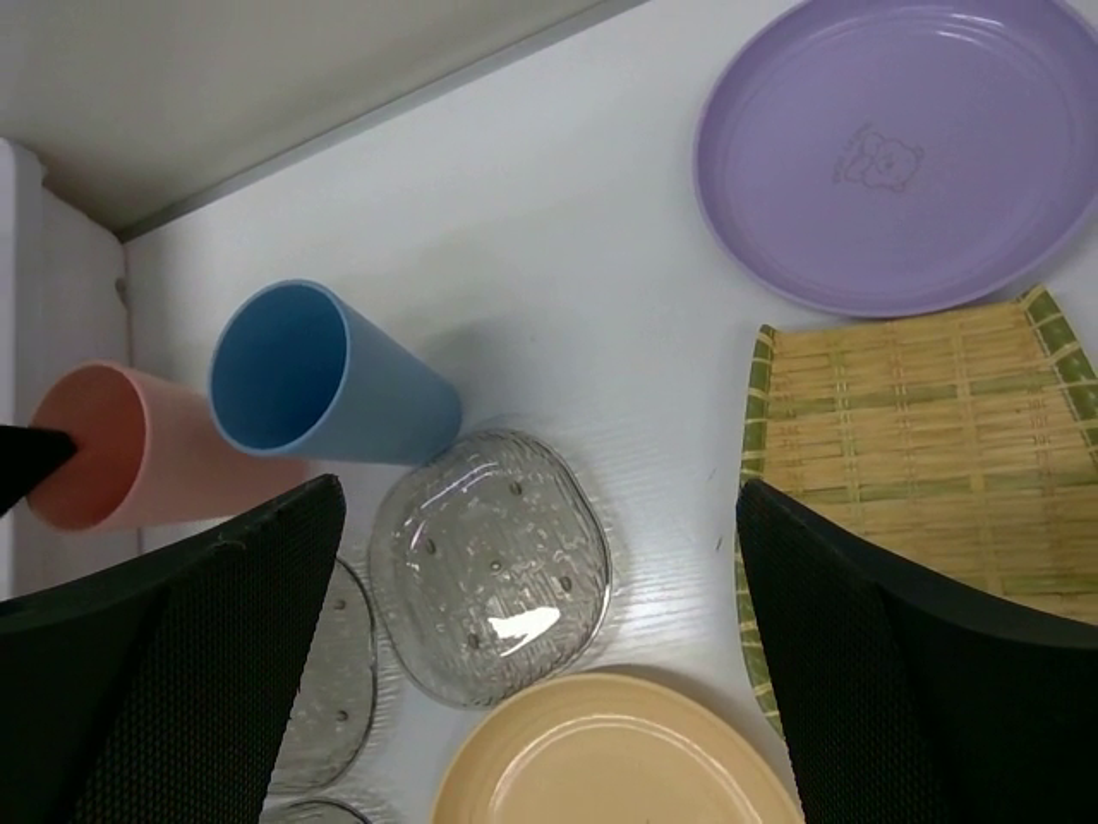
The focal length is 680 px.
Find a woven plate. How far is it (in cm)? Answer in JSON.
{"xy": [939, 433], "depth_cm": 31.1}
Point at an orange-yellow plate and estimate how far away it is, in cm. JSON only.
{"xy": [585, 747], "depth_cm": 34.3}
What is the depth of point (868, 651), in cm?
8.5
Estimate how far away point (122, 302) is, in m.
0.549
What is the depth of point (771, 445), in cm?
32.6
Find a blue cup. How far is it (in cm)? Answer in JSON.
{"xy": [311, 381], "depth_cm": 38.5}
